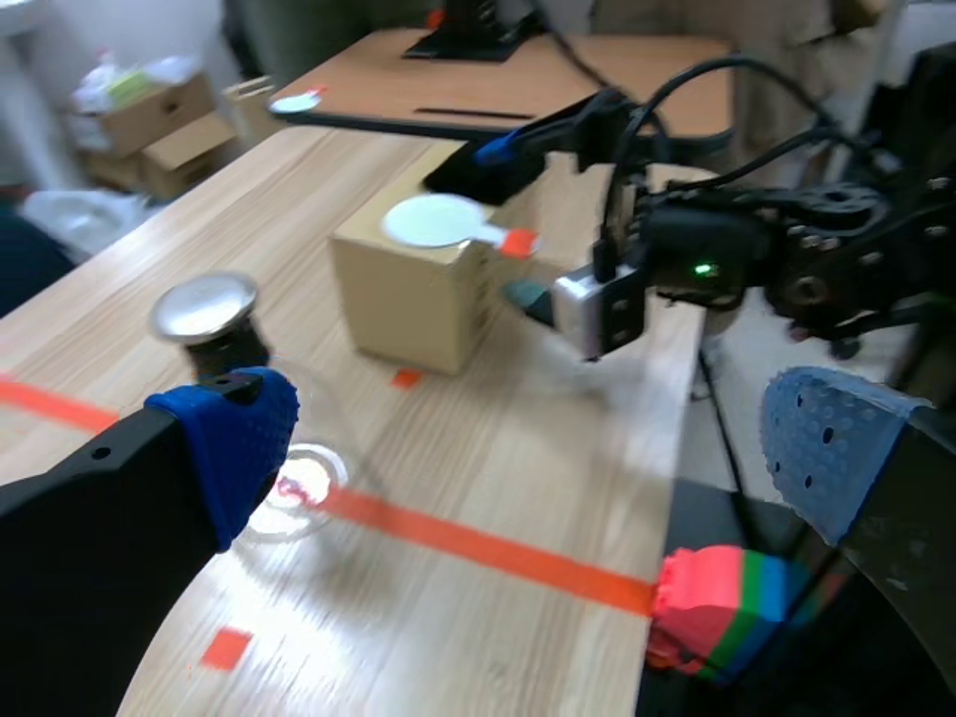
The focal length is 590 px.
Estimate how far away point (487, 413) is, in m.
0.43
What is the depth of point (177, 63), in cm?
199.2
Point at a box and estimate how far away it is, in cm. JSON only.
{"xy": [130, 127], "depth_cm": 185.0}
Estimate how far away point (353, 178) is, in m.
0.69
